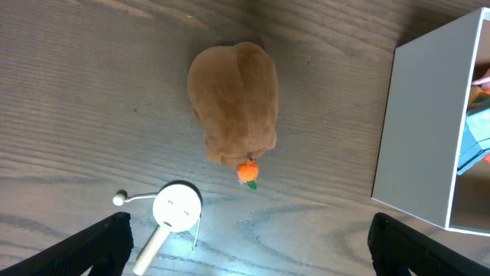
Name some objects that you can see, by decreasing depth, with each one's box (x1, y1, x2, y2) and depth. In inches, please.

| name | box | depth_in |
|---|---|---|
| white rattle drum | [113, 184, 201, 275] | 10.5 |
| white box | [373, 8, 490, 236] | 9.4 |
| blue box | [457, 98, 490, 175] | 8.8 |
| brown plush toy | [188, 42, 278, 182] | 7.7 |

